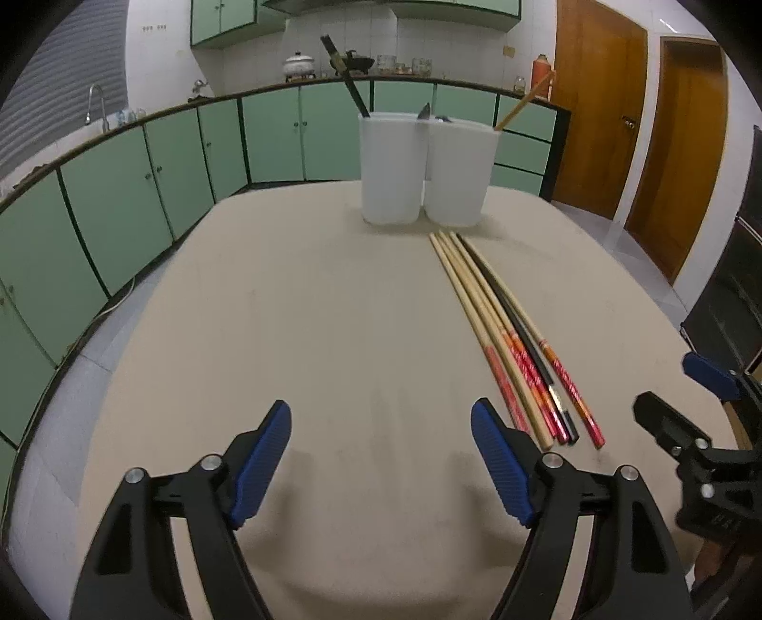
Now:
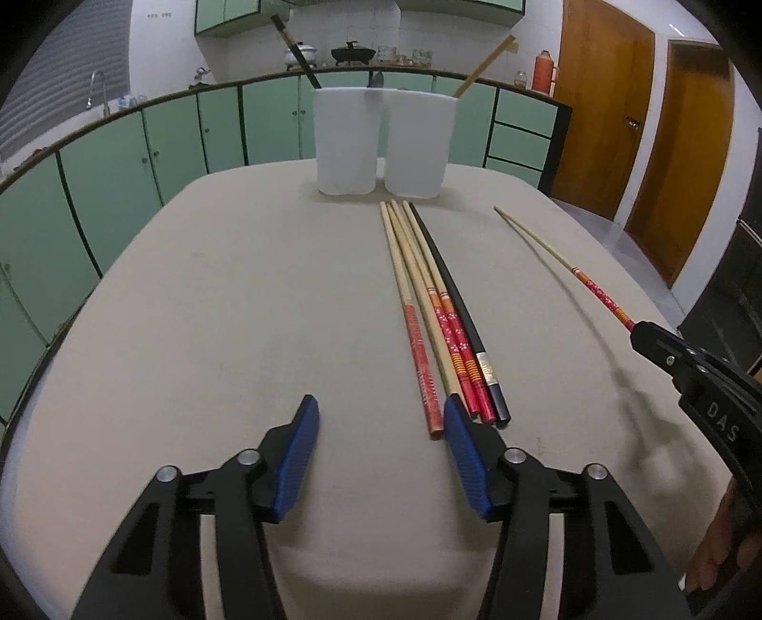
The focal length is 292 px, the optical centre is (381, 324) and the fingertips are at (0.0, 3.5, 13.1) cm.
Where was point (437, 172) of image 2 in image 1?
[478, 201]
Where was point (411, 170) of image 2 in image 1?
[453, 199]
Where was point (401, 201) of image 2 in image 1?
[448, 232]
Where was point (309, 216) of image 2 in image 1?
[358, 246]
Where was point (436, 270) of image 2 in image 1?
[502, 309]
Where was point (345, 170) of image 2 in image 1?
[392, 202]
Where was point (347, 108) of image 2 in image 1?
[396, 139]
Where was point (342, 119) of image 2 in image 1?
[390, 150]
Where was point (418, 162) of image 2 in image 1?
[461, 193]
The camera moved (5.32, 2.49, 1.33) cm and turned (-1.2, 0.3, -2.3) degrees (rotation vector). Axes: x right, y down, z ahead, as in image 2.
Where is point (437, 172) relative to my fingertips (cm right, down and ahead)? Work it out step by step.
In image 1: (478, 201)
Lens distortion: too large to triangulate
Estimated depth: about 28.2 cm
Right of the camera: about 6.1 cm
Down from the camera: about -16.5 cm
From the fingertips = (right, down, depth) - fingertips = (6.1, -16.5, 28.2) - (0.0, 3.5, 13.1) = (6.1, -20.0, 15.1) cm
Would closing now pinch that exact spot? no
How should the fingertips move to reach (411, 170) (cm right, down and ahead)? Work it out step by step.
In image 1: (453, 199)
Lens distortion: too large to triangulate
Estimated depth: about 27.7 cm
Right of the camera: about 3.2 cm
Down from the camera: about -16.3 cm
From the fingertips = (right, down, depth) - fingertips = (3.2, -16.3, 27.7) - (0.0, 3.5, 13.1) = (3.2, -19.8, 14.6) cm
Would closing now pinch that exact spot? no
